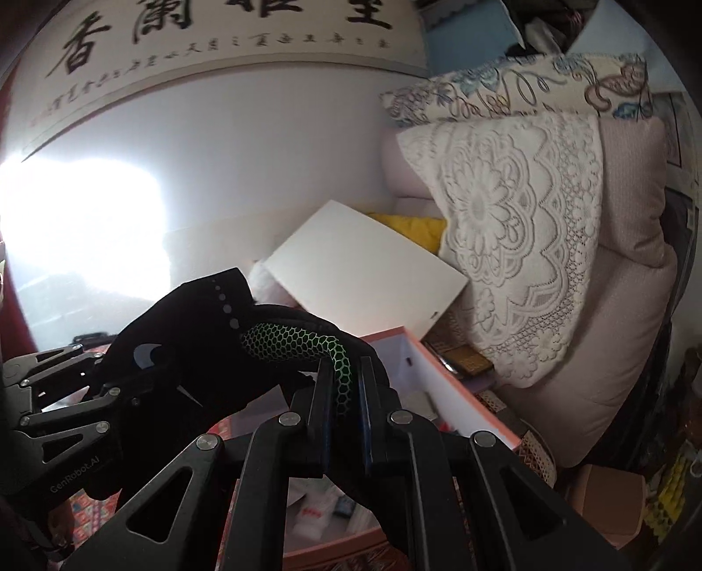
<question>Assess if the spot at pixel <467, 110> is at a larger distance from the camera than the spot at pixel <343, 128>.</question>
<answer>No.</answer>
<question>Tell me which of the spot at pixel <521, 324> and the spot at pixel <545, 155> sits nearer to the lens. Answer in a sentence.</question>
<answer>In the comparison between the spot at pixel <521, 324> and the spot at pixel <545, 155>, the closer to the camera is the spot at pixel <545, 155>.</answer>
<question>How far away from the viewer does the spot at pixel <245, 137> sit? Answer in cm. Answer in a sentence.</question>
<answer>The spot at pixel <245, 137> is at a depth of 70.7 centimeters.</answer>
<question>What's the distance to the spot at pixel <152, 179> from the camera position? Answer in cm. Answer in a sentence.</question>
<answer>From the viewpoint of this photo, the spot at pixel <152, 179> is 64.7 centimeters away.</answer>
